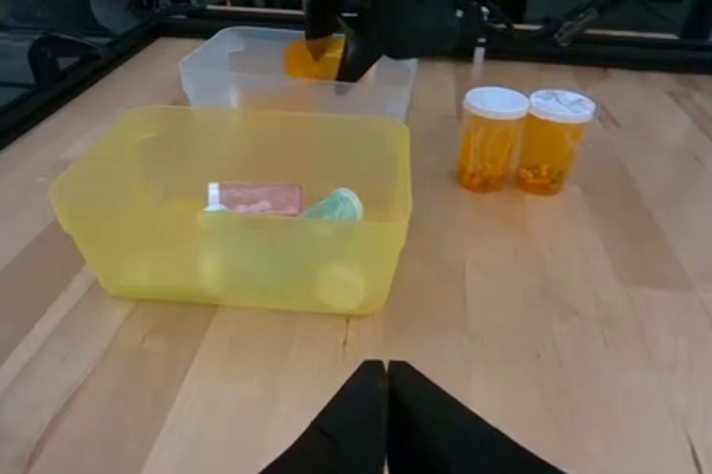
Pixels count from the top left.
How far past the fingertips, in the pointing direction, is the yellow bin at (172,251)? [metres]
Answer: 0.173
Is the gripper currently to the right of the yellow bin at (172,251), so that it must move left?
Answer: Yes.
